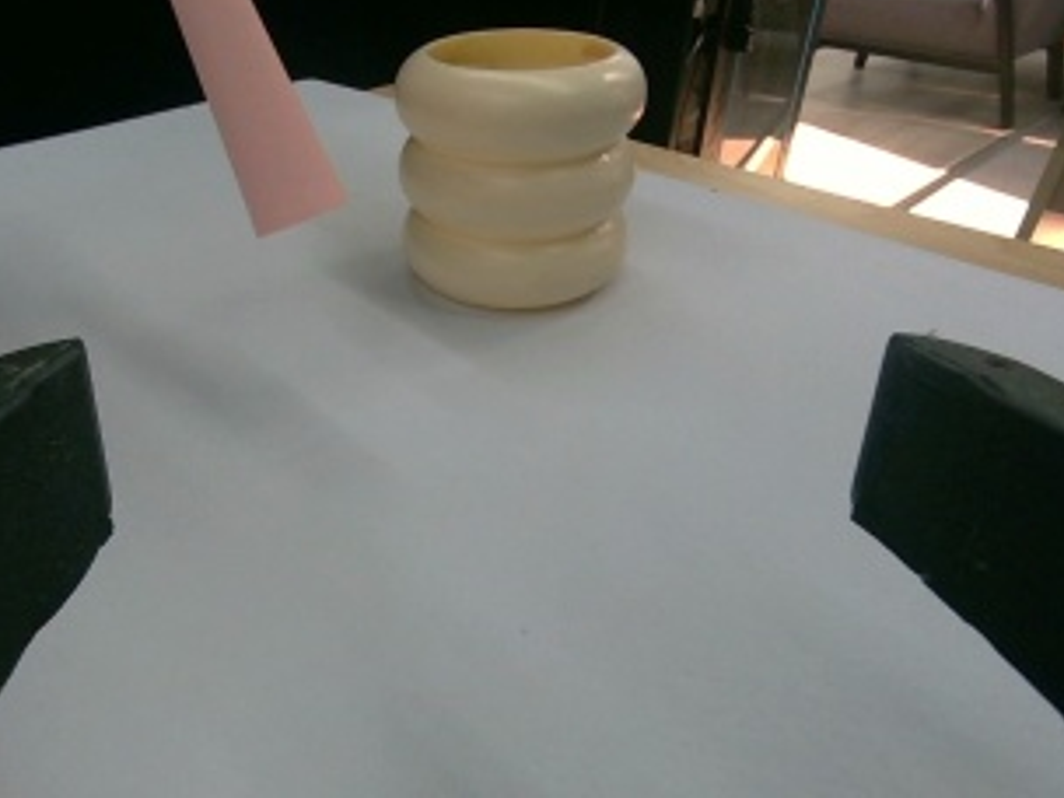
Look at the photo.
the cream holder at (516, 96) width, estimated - 0.096 m
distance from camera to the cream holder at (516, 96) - 0.278 m
